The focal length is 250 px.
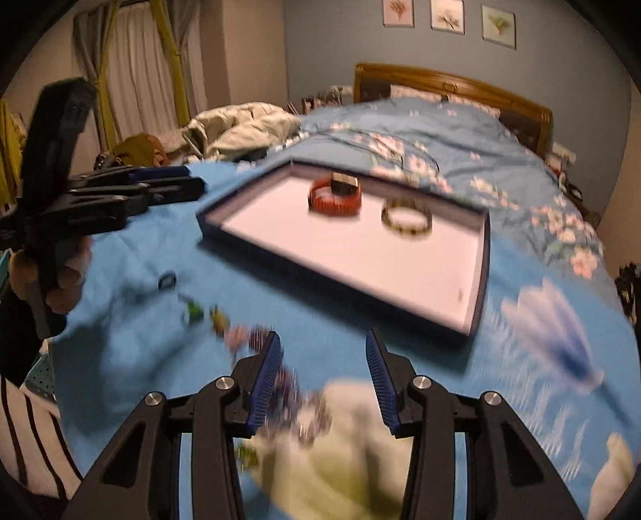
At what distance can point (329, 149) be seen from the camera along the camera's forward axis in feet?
1.91

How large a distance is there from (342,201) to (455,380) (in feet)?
0.72

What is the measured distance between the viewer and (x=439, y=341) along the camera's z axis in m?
0.16

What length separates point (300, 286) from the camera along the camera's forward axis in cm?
21.6

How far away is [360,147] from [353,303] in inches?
22.41

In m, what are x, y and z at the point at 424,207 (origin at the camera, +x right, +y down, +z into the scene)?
(0.129, -0.088, 0.284)

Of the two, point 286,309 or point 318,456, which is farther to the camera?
point 286,309

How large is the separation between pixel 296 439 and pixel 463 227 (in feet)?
0.94

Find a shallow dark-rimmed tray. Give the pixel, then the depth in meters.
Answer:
(483,276), 0.183 meters

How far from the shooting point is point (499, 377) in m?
0.14

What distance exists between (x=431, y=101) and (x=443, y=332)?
2.08 metres

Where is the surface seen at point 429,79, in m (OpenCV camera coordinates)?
(0.913, -1.679, 1.431)

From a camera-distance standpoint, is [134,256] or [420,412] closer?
[420,412]

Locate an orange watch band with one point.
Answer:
(335, 199)

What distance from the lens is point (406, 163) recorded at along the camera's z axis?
0.68m

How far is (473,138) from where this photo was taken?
3.108 ft

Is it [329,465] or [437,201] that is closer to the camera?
[329,465]

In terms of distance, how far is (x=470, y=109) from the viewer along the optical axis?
1.25 meters

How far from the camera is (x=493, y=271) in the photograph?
0.22 metres

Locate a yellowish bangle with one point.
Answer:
[407, 216]

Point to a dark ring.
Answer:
(167, 280)
